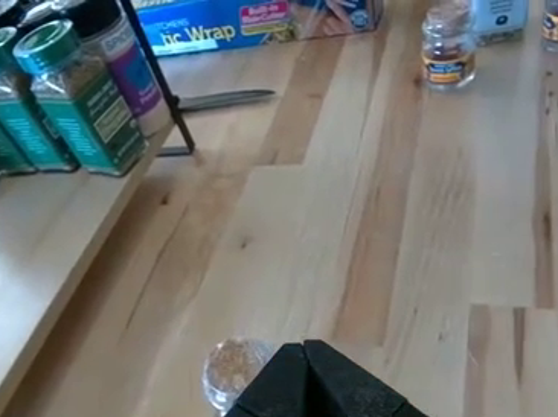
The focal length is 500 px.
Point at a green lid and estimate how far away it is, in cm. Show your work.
Pixel: (46, 46)
Edges: (18, 62), (74, 31)
Span in the image = sqrt((74 - 18)**2 + (62 - 31)**2) = 64 px
Actual span ~ 4.1 cm
Depth = focal length * actual span / span in the image = 500 * 4.1 / 64 = 32.0 cm
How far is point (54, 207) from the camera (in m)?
0.387
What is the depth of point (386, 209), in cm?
34.3
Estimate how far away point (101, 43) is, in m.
0.348
